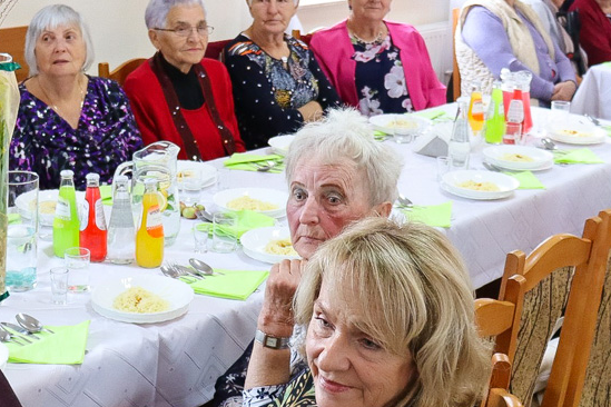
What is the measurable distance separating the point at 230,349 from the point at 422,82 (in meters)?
2.92

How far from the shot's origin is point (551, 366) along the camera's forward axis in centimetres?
254

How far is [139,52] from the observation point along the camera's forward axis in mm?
4831

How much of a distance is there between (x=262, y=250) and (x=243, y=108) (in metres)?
1.73

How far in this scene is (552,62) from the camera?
5.84 meters

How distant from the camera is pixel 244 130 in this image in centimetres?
436

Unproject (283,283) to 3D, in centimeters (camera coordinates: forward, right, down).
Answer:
(206, -4, 15)

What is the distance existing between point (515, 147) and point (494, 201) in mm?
563

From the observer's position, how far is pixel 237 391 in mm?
2313

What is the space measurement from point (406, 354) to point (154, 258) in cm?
110

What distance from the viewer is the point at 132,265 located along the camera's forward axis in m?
2.59

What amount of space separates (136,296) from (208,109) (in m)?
1.86

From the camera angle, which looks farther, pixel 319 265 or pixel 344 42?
pixel 344 42

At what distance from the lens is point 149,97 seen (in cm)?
398

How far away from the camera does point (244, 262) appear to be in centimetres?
268

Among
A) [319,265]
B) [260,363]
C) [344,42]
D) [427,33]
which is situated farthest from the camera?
[427,33]

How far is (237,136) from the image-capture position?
420 centimetres

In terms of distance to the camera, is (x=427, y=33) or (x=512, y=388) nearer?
(x=512, y=388)

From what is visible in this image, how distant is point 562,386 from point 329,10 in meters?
3.63

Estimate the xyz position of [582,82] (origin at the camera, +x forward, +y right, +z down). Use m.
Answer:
(5.44, 1.33, -0.59)

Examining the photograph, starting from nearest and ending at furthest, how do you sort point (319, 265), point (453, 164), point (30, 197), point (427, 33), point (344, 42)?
point (319, 265) → point (30, 197) → point (453, 164) → point (344, 42) → point (427, 33)

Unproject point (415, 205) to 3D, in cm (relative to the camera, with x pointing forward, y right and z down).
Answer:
(314, 31, 0)

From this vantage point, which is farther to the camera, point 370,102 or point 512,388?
point 370,102
